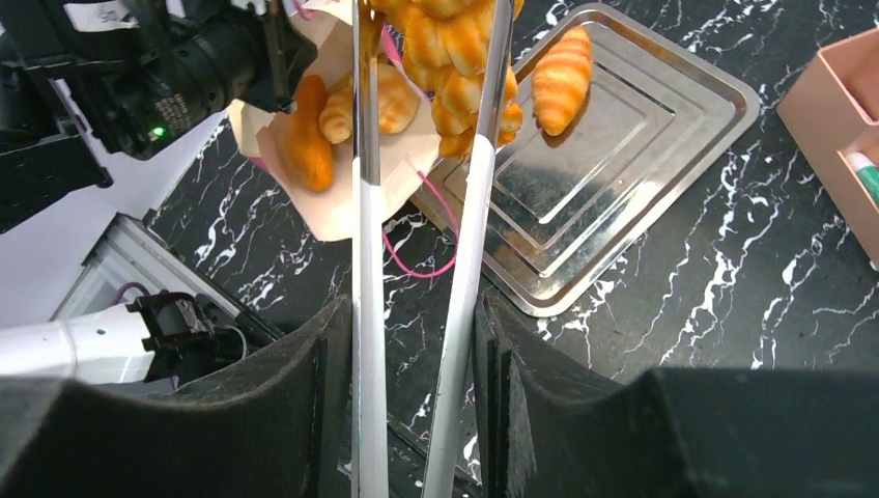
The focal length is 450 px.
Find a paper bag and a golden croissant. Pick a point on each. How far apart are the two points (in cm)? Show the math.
Paper bag: at (410, 149), depth ≈ 50.0 cm
Golden croissant: at (563, 70), depth ≈ 50.6 cm
Offset in the image plane ≈ 19.5 cm
Depth offset = 50.6 − 50.0 = 0.6 cm
Total distance = √(offset in the image plane² + depth offset²) = √(19.5² + 0.6²) = 19.5 cm
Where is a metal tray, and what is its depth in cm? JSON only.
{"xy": [590, 182], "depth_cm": 51.1}
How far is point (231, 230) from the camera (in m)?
0.63
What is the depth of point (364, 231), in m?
0.14
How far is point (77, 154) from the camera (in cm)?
24.6
